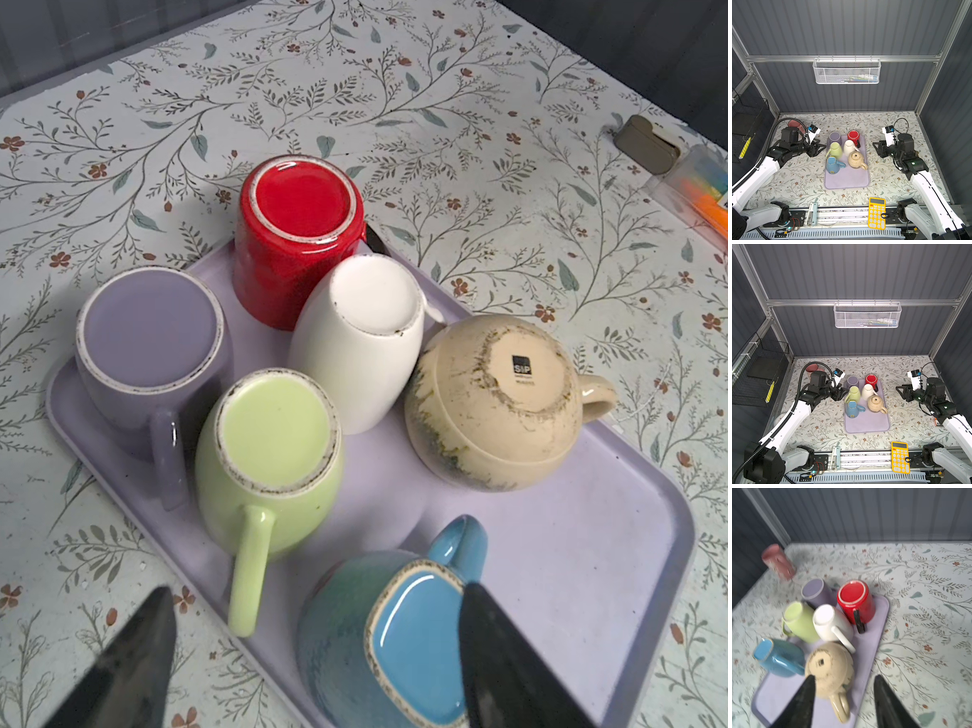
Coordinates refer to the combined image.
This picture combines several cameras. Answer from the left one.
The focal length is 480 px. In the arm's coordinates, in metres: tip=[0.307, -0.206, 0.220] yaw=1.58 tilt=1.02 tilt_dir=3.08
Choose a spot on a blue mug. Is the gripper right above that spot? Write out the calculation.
Blue mug: at (394, 642)
Where the gripper would land: (271, 640)
Error right in the picture ≈ 0.044 m
Error up in the picture ≈ -0.003 m
Picture right, in the arm's axes = (cos(yaw), sin(yaw)) = (cos(1.58), sin(1.58)) = (-0.009, 1.000)
Picture up, in the arm's axes = (-sin(yaw), cos(yaw)) = (-1.000, -0.009)
Move = error right × picture right + error up × picture up = 0.044 × (-0.009, 1.000) + (-0.003) × (-1.000, -0.009) = (0.003, 0.044) m
Target = tip + move = (0.307, -0.206) + (0.003, 0.044) = (0.310, -0.162) m
Length of the move = √(0.003² + 0.044²) = 0.044 m
Lined up (within 0.02 m)? 0.044 ≥ 0.02, so no
